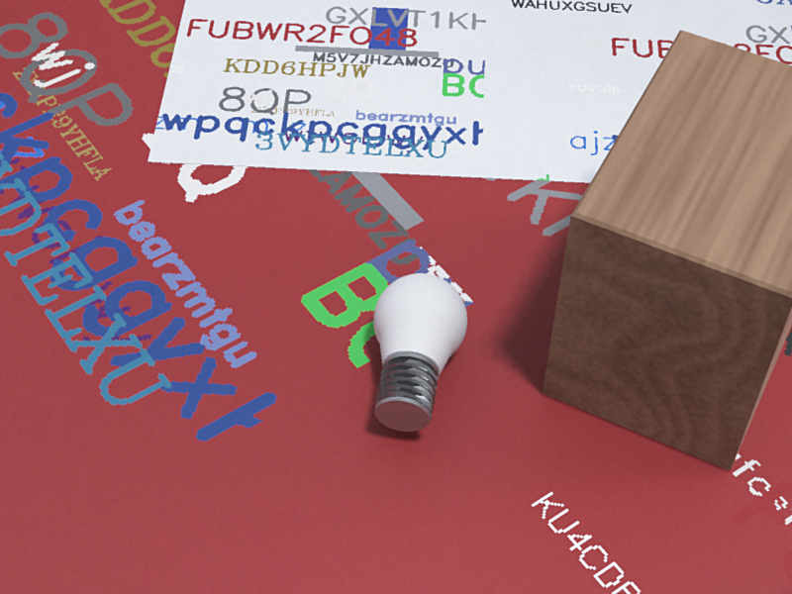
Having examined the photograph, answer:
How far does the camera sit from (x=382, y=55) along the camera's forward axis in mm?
420

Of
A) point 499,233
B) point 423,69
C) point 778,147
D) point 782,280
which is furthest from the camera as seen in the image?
point 423,69

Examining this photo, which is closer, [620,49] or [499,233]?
[499,233]

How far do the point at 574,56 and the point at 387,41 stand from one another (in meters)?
0.057

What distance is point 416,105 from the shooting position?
407 millimetres

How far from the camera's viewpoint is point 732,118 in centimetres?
30.9

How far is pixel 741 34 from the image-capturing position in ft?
1.406

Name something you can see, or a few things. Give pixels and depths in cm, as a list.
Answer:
- bulb [415, 346]: 32.8 cm

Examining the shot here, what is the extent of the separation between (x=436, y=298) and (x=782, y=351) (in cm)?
9.2

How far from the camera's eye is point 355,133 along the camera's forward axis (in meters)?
0.399

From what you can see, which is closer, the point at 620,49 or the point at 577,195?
the point at 577,195

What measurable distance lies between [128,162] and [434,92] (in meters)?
0.092

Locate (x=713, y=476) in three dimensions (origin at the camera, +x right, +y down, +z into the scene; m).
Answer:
(0.075, 0.043, 0.328)

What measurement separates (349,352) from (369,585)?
0.213 feet

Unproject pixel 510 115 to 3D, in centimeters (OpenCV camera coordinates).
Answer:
(3.3, -5.3, 40.5)

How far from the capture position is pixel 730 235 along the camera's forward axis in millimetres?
287

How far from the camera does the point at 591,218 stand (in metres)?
0.290

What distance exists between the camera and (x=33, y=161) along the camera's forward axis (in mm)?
391
